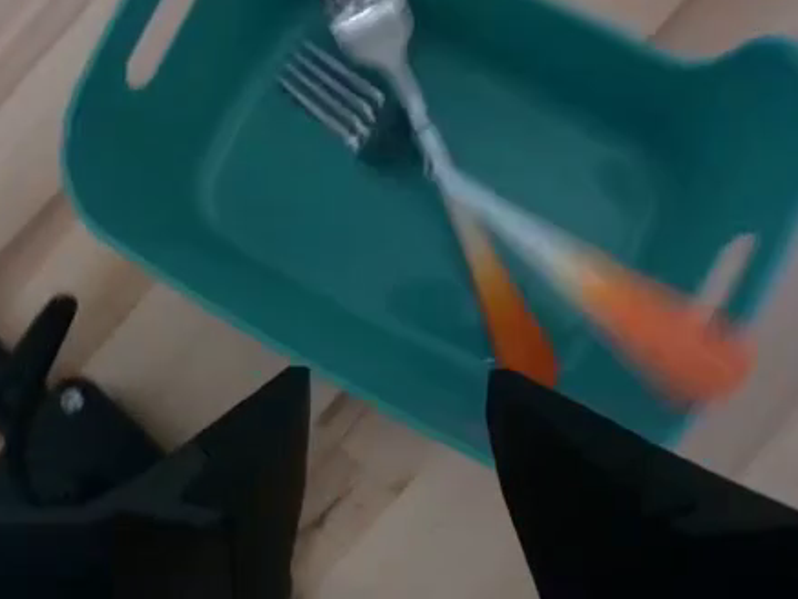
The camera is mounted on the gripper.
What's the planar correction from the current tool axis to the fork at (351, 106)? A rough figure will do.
The gripper should go 1 cm left and 5 cm up.
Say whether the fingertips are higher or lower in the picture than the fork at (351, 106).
In the picture, the fingertips appear lower than the fork at (351, 106).
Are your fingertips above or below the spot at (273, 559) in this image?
The fingertips appear above the spot at (273, 559) in the image.
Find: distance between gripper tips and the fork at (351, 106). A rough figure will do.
The fork at (351, 106) is 17 cm away.
